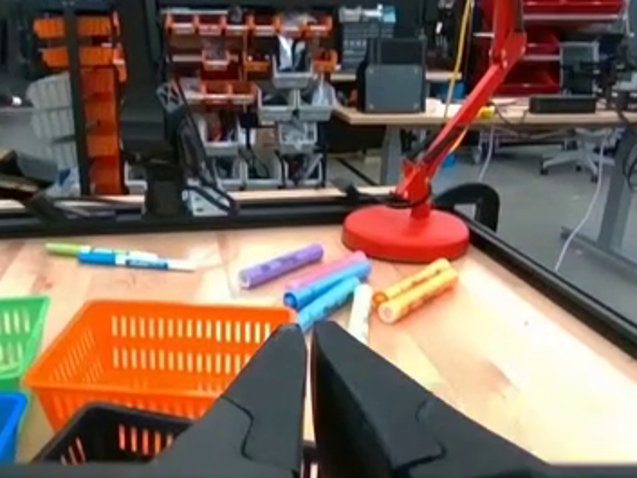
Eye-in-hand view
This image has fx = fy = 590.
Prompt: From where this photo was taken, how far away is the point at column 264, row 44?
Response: 221.9 centimetres

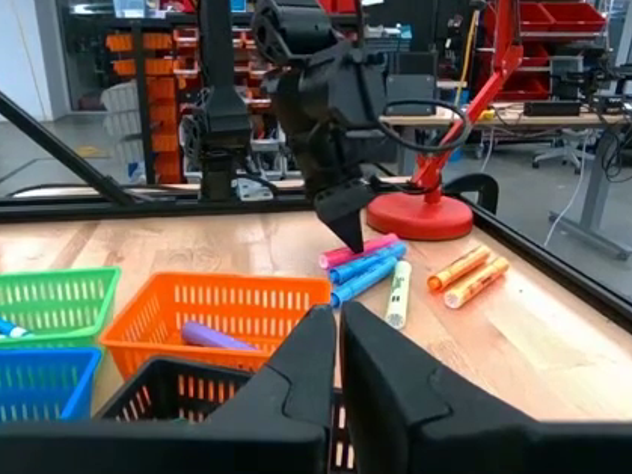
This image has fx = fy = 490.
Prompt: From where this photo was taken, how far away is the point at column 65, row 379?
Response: 30.8 centimetres

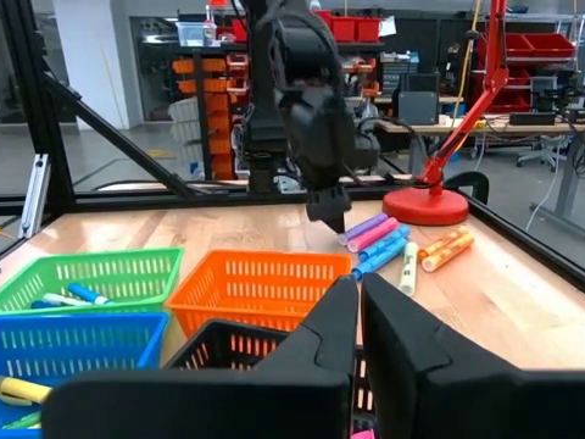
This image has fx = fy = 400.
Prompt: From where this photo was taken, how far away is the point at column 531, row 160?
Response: 409.0 centimetres

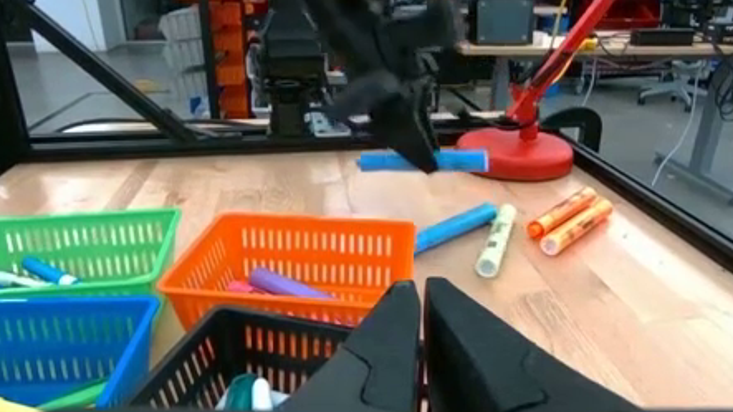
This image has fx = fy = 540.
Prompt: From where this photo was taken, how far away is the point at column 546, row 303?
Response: 40.8 centimetres

